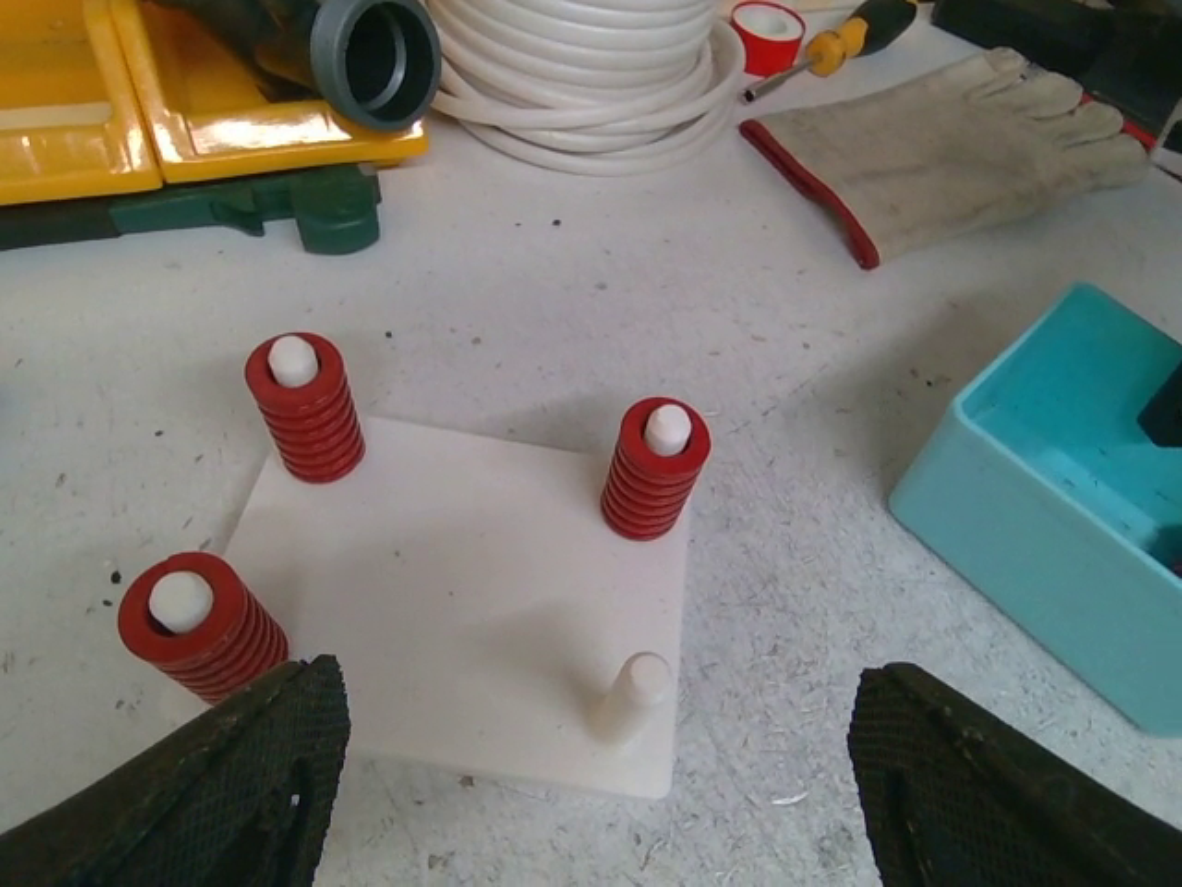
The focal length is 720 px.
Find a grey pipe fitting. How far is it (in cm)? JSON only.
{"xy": [379, 56], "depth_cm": 31.8}
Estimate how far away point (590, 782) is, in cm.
22.5
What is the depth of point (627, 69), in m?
0.37
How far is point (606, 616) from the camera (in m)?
0.25
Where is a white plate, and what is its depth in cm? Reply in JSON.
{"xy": [462, 592], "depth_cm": 25.1}
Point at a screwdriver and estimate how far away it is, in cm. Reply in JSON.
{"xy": [832, 47], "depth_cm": 46.8}
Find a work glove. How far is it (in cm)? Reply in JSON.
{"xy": [940, 128], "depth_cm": 43.7}
